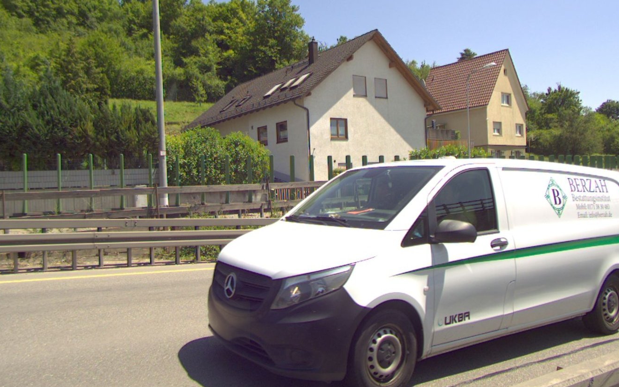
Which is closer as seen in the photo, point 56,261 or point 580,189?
point 580,189

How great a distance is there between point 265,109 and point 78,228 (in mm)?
22144

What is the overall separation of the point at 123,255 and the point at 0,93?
10029 mm

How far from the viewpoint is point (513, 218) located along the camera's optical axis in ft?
14.7

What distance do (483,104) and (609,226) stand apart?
39.9 m

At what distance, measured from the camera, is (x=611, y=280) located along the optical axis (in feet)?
18.0

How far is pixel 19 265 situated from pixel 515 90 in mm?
47503

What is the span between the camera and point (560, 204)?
5.03 meters

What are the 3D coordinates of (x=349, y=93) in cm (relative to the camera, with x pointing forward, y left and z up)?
(2993, -249, 621)

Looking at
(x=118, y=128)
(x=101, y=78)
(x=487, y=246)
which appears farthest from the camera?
(x=101, y=78)

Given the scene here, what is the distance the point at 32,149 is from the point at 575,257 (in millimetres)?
16281

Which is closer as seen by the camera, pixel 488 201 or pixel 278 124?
pixel 488 201

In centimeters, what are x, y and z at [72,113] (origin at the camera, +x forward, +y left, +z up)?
(1615, 872, 283)

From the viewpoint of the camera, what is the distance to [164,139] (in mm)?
18723

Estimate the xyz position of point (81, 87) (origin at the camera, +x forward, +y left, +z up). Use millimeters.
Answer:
(26606, 13807, 6193)

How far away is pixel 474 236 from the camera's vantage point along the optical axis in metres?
4.22

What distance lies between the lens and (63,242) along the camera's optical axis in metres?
8.01

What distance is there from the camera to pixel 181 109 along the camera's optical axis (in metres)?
49.2

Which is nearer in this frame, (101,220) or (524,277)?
(524,277)

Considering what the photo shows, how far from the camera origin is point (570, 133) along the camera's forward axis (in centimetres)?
7244

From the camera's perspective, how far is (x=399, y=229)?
14.7ft

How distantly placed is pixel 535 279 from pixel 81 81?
92.9ft

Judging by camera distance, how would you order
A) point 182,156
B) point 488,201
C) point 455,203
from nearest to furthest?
point 488,201 < point 455,203 < point 182,156
